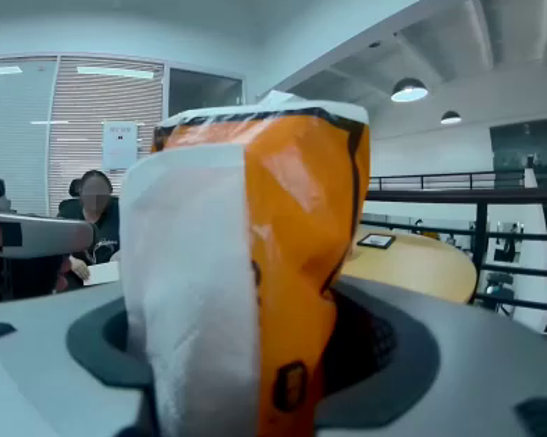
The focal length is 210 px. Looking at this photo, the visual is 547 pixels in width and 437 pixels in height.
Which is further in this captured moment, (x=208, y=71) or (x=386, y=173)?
(x=386, y=173)

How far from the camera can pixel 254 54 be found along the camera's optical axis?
2033mm

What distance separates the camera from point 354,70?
12.134ft

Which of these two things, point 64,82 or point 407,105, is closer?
point 64,82

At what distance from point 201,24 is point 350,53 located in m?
1.685

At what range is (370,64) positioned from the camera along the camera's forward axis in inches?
136.85

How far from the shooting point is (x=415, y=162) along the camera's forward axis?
5.089 meters

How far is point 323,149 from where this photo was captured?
0.076m

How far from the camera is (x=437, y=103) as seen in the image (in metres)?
4.099

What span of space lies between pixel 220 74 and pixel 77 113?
151.0 centimetres

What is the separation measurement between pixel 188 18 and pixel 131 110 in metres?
1.274

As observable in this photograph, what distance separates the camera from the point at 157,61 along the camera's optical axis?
1.482m

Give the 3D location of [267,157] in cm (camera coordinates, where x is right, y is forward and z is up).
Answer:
(-0.2, 6.8, 2.0)

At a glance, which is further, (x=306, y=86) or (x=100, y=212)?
(x=306, y=86)

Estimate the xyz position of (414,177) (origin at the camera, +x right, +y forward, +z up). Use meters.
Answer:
(3.887, 5.250, 0.967)

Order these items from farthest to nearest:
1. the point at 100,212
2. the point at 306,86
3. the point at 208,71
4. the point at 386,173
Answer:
the point at 386,173, the point at 306,86, the point at 208,71, the point at 100,212

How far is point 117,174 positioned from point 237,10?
2.438 m

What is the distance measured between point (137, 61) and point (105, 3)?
2.735ft

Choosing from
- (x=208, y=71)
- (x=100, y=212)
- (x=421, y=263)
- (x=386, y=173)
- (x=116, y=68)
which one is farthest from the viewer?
(x=386, y=173)

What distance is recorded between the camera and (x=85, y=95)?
1.203 m

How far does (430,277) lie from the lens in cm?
63.6

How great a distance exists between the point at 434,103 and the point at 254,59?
16.069 ft

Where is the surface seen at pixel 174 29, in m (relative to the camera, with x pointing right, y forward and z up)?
(-1.009, 1.479, 1.941)
